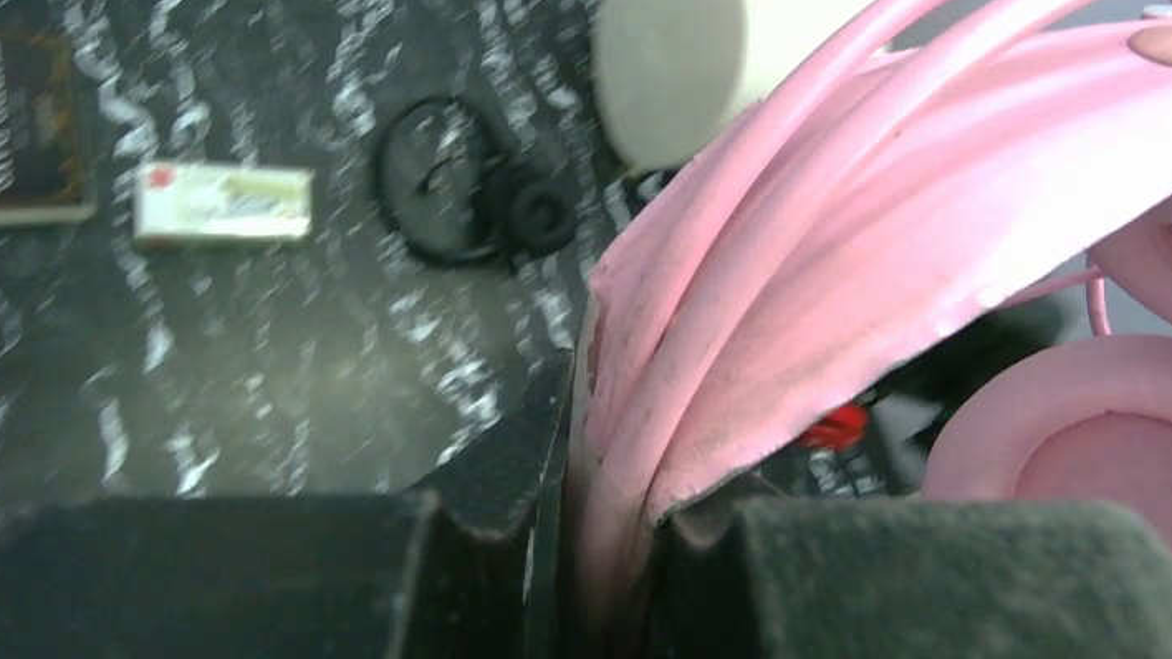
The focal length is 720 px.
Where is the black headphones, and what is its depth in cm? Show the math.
Location: (522, 191)
Edge pixels: (384, 132), (547, 256)
Apparent size = √((547 − 384)² + (256 − 132)²) = 205 px
Real size ≈ 18.6 cm
Distance = focal length × real size / apparent size = 720 × 18.6 / 205 = 65.3 cm
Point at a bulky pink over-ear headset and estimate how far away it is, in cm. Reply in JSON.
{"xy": [1015, 146], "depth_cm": 7.6}
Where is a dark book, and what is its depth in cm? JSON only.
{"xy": [5, 169], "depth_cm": 47.7}
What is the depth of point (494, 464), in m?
0.085
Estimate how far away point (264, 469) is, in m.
0.522
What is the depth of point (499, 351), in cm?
64.3
